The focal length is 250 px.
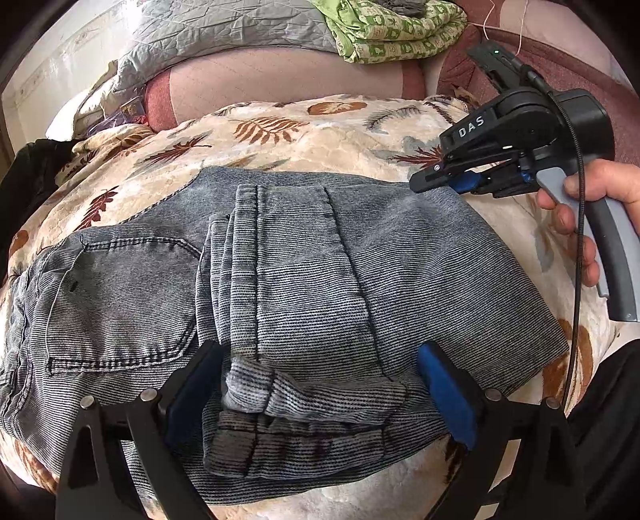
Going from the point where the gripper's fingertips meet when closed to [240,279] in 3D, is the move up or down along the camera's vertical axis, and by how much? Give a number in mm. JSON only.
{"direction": "up", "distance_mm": 32}

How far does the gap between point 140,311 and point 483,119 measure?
0.744ft

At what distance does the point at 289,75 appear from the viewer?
17.85 inches

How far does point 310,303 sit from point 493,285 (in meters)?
0.109

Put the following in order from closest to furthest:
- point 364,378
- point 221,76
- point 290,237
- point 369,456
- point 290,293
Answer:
point 369,456 → point 364,378 → point 290,293 → point 290,237 → point 221,76

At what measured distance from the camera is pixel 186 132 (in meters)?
0.371

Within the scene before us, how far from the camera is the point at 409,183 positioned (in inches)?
8.16

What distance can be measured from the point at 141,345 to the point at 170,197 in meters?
0.157

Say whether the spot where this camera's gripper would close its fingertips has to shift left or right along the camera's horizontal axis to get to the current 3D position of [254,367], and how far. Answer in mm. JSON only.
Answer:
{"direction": "left", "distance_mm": 24}

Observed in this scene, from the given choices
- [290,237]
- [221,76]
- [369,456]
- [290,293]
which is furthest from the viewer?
[221,76]

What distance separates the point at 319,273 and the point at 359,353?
46mm

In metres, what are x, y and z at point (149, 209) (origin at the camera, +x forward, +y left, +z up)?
(0.187, 0.161, 0.062)

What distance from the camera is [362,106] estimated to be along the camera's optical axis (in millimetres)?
421

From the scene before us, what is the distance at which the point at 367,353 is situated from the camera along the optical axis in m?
0.104

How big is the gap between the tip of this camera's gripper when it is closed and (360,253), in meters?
0.053

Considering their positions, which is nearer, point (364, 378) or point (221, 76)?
point (364, 378)

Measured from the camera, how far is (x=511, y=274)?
0.399 ft

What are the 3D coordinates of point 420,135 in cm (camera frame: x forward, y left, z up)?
(30.9, -15.6, 21.5)

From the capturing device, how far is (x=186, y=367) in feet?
0.264

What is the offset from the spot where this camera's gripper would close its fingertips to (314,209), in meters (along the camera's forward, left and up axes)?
(0.026, 0.003, 0.078)

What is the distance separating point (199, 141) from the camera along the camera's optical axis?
0.322 m

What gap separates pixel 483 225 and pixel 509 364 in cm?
10.3

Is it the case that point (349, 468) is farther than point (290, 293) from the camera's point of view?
No

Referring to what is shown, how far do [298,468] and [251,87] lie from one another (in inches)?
26.60

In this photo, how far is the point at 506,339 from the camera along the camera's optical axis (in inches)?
3.98

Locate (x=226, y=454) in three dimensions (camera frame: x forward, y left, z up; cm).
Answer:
(7.1, 3.5, -6.8)

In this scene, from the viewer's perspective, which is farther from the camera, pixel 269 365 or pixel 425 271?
pixel 425 271
